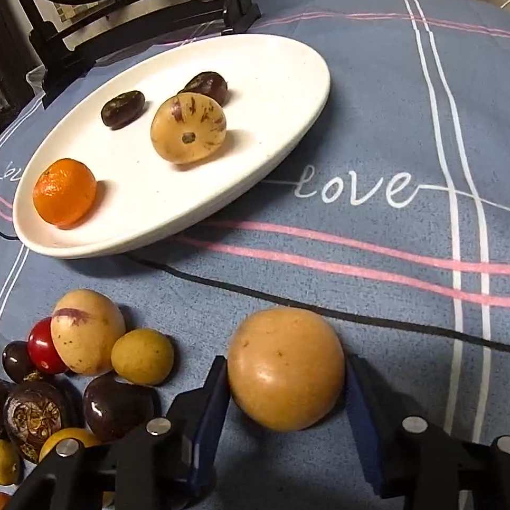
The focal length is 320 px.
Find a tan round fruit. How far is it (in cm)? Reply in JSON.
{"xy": [285, 355], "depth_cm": 10.2}
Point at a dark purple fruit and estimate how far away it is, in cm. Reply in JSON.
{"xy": [117, 407], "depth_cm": 11.1}
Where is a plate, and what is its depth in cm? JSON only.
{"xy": [279, 81], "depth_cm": 21.2}
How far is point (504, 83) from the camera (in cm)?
18.2
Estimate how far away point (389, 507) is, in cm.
9.4
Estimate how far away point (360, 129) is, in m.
0.181
